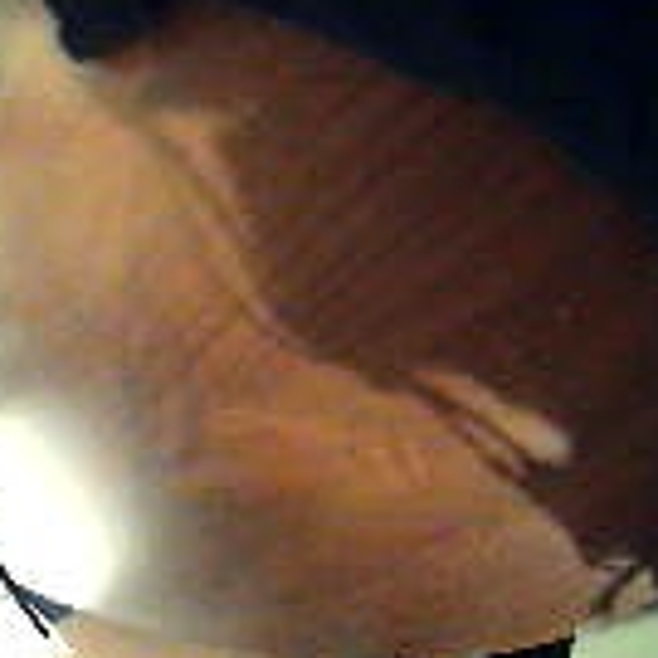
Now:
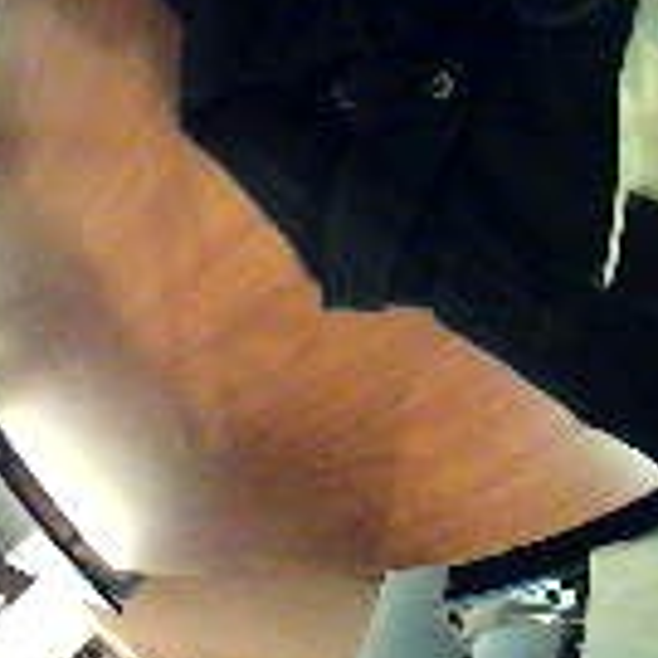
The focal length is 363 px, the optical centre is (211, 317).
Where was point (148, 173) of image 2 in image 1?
out of view
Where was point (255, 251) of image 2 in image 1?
[47, 91]
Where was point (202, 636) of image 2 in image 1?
out of view
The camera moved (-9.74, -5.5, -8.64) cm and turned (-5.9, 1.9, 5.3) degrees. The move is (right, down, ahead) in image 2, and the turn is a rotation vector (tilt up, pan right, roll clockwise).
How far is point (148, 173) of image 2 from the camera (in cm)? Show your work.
Same point in image 1: out of view, so can't triangulate
Estimated depth ≈ 20.9 cm
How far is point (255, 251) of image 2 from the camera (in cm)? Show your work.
Same point in image 1: (47, 91)
Lens distortion: too large to triangulate
Estimated depth ≈ 19.2 cm
